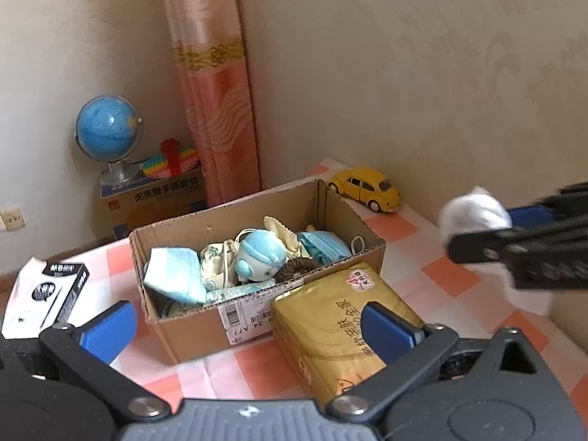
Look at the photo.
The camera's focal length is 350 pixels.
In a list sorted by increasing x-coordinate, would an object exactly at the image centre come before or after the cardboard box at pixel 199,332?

After

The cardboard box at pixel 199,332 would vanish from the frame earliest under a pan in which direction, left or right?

Right

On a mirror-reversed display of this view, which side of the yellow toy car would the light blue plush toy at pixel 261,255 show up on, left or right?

Right

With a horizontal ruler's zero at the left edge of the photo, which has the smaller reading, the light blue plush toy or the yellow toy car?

The light blue plush toy

